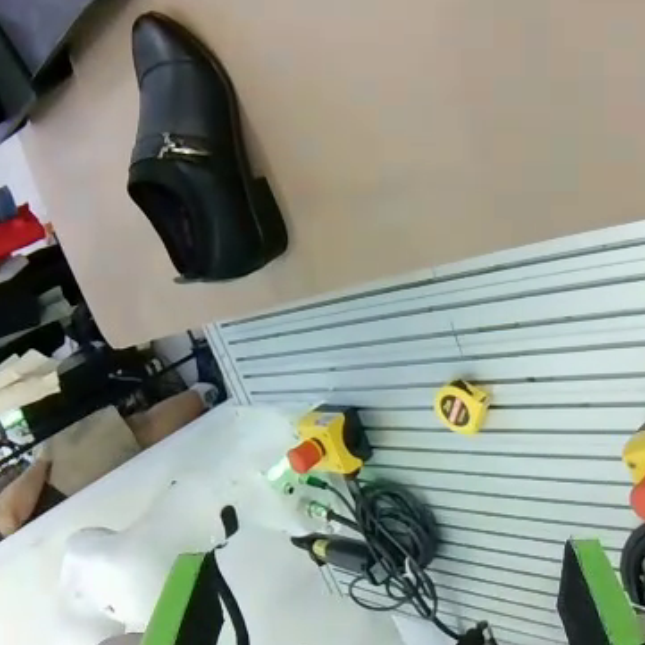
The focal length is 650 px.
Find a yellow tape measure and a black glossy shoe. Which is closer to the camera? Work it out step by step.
Yellow tape measure: pixel (460, 402), depth ≈ 70.6 cm
Black glossy shoe: pixel (213, 215), depth ≈ 51.7 cm
Compare the depths: 51.7 < 70.6
Answer: black glossy shoe
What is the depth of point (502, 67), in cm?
36.3
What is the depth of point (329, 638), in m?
1.169
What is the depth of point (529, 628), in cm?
84.5
